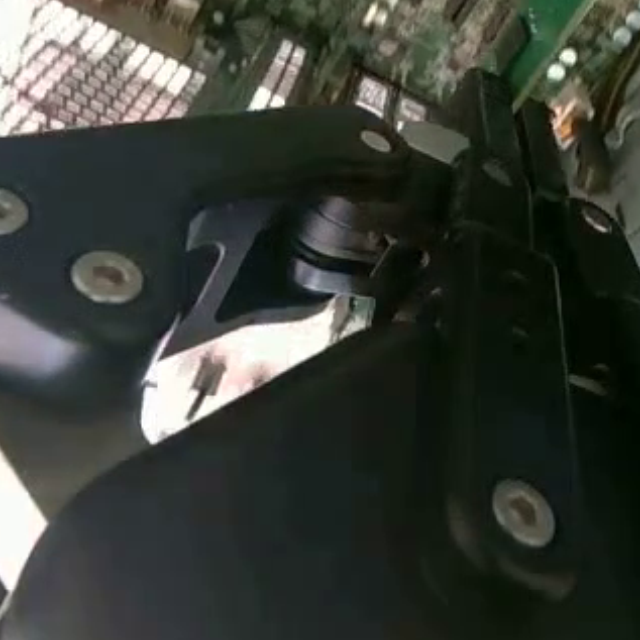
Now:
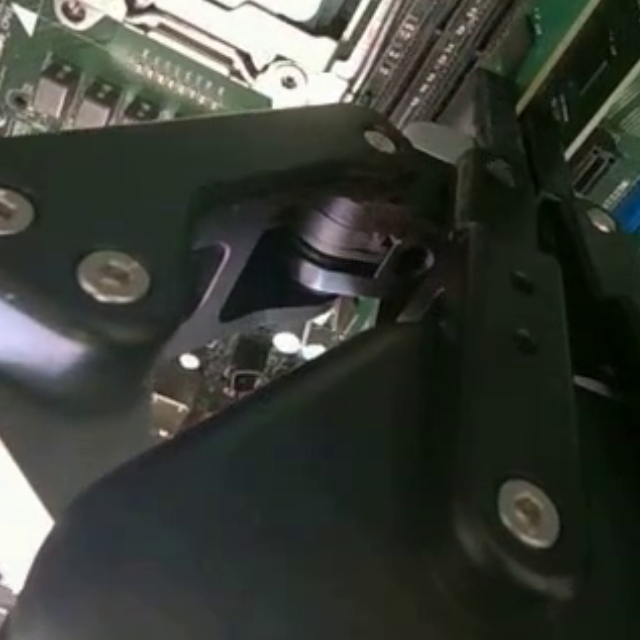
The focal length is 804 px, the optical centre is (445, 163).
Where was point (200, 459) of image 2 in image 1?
on the gripper
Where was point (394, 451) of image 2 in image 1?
on the gripper
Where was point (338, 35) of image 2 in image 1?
out of view
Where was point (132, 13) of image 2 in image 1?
out of view
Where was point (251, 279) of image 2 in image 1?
on the gripper
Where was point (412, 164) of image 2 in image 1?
on the gripper
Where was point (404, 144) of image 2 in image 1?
on the gripper
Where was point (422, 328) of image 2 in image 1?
on the gripper
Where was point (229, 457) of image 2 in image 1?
on the gripper
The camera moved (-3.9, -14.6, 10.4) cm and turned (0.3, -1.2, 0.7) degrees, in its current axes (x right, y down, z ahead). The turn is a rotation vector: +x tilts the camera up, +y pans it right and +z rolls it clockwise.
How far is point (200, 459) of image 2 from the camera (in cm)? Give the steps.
Same point in image 1: it moves with the camera, so can't triangulate
Estimated depth ~ 6.5 cm
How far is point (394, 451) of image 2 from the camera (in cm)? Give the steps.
Same point in image 1: it moves with the camera, so can't triangulate
Estimated depth ~ 7.3 cm
